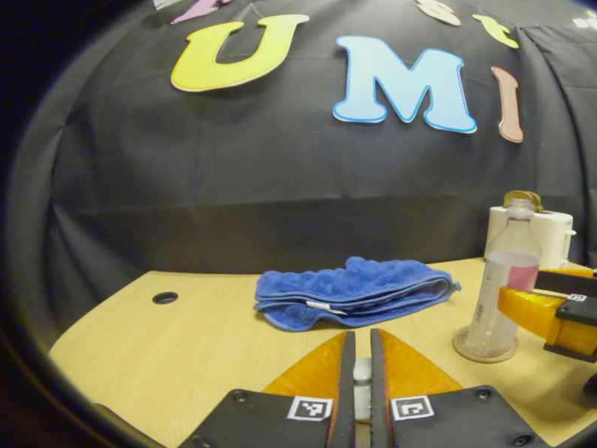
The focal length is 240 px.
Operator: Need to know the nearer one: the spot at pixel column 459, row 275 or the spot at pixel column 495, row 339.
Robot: spot at pixel column 495, row 339
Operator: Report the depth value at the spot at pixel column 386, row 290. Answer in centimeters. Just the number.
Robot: 33.7
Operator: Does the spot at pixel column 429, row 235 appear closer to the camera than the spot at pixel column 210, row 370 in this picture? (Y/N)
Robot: N
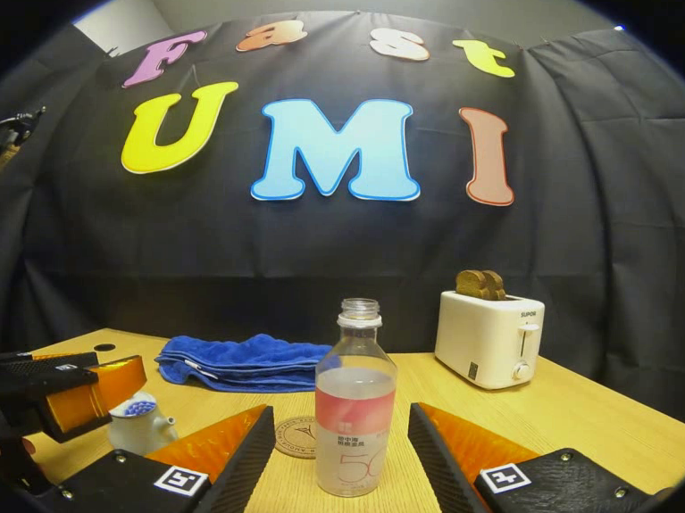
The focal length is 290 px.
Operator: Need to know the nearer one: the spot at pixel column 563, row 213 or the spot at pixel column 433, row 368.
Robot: spot at pixel column 433, row 368
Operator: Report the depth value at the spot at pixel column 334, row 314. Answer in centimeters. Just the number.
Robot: 58.3
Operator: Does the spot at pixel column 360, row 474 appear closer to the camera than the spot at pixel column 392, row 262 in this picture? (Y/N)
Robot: Y
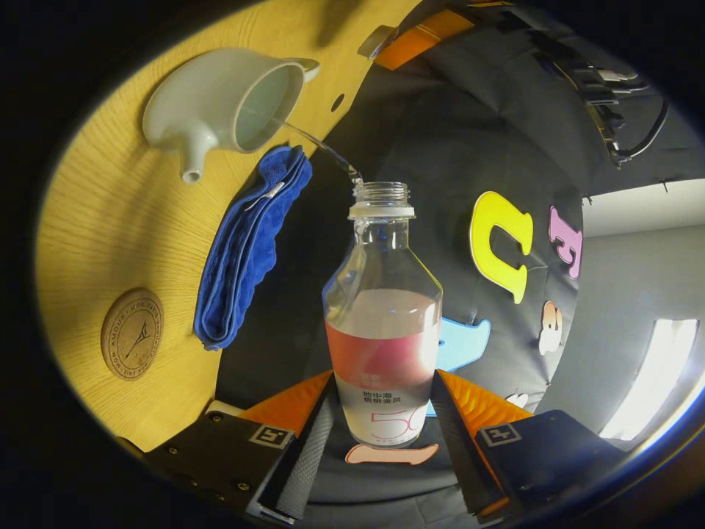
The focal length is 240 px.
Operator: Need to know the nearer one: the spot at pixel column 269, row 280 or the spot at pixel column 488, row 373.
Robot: spot at pixel column 269, row 280
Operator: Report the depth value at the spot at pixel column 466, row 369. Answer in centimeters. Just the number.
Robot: 53.3
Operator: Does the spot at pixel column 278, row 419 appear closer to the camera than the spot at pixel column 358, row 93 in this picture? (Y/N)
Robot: Y
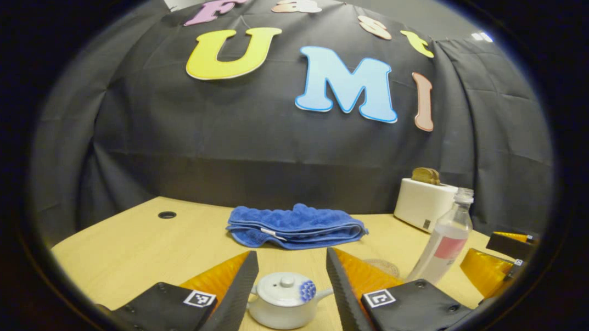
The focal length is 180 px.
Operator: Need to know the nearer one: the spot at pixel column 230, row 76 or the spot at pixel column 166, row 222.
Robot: spot at pixel column 166, row 222
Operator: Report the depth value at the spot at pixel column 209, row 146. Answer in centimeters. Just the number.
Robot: 51.2
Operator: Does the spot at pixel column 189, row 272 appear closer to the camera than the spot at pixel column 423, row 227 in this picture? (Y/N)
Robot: Y
